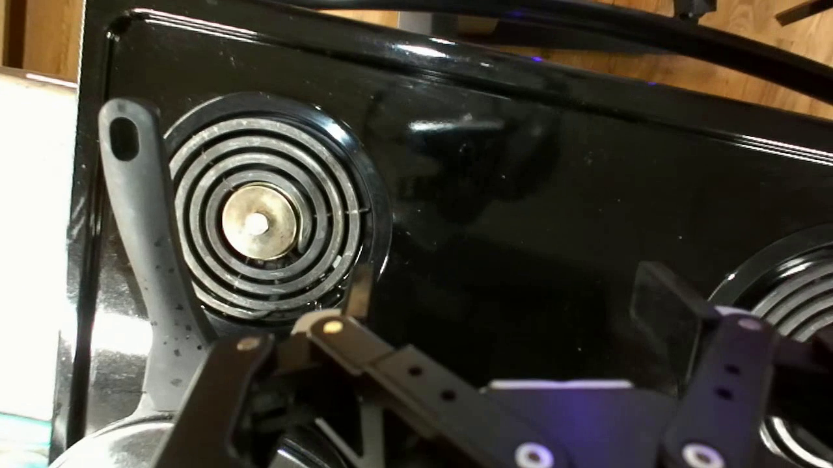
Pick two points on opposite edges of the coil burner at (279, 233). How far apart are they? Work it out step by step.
Real size: about 15.2 cm
Opposite edges: (264, 113), (291, 319)
Size in the image = sqrt((291 - 264)^2 + (319 - 113)^2) = 208 px
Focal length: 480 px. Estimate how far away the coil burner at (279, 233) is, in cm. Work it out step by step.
Depth = focal length * real size / size in the image = 480 * 15.2 / 208 = 35.1 cm
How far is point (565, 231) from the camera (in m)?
0.347
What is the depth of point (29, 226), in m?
0.415
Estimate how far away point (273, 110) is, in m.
0.335
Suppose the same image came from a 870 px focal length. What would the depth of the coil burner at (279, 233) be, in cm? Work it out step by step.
Depth = focal length * real size / size in the image = 870 * 15.2 / 208 = 63.6 cm
